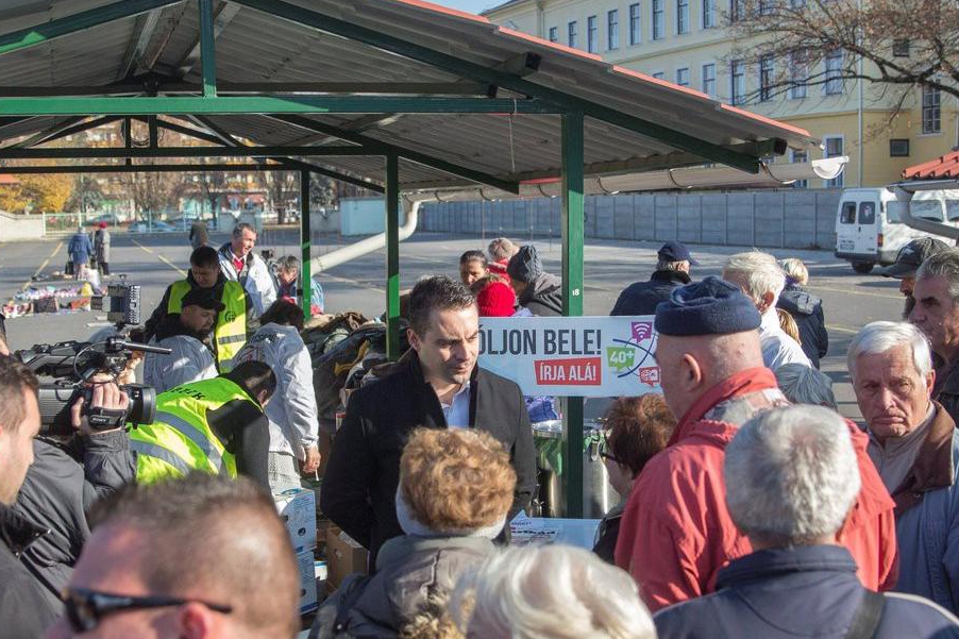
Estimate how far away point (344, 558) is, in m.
5.219
